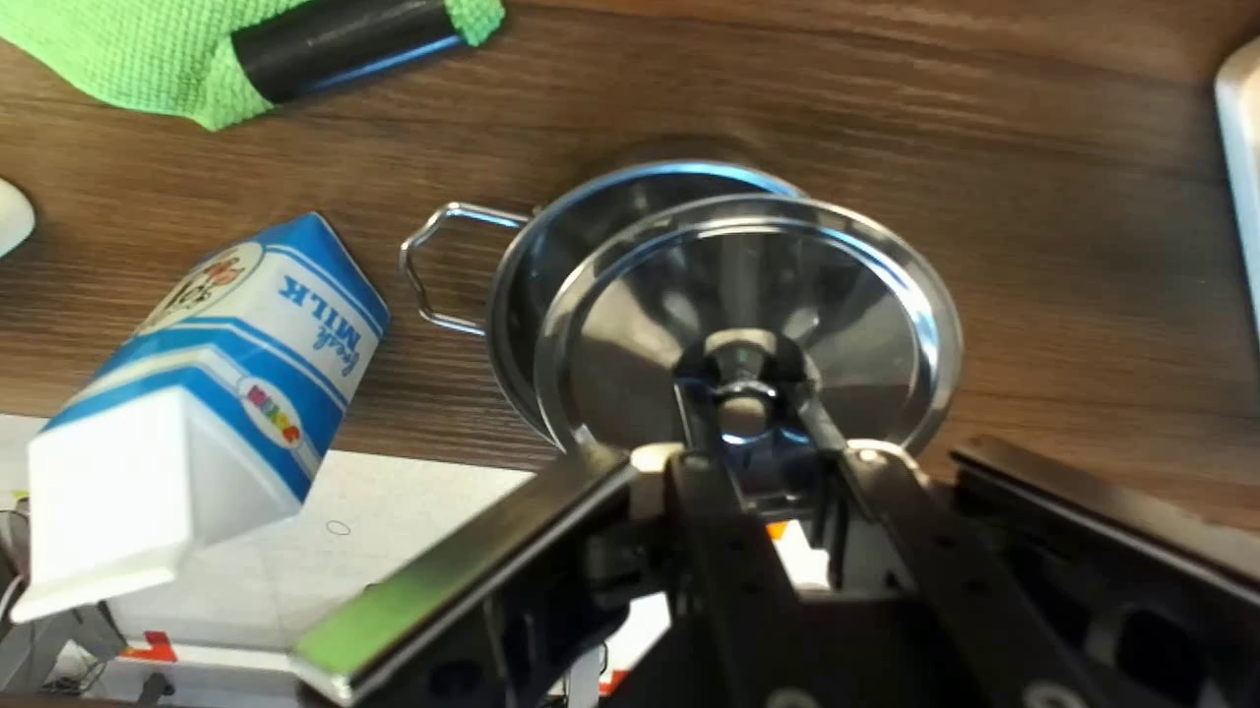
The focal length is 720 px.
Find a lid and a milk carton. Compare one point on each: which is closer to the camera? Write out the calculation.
Lid: pixel (744, 296), depth: about 17.3 cm
Milk carton: pixel (222, 379), depth: about 15.2 cm
Compare the depths: 15.2 < 17.3
Closer: milk carton
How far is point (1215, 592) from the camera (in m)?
0.092
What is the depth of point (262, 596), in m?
1.343
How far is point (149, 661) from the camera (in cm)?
147.0
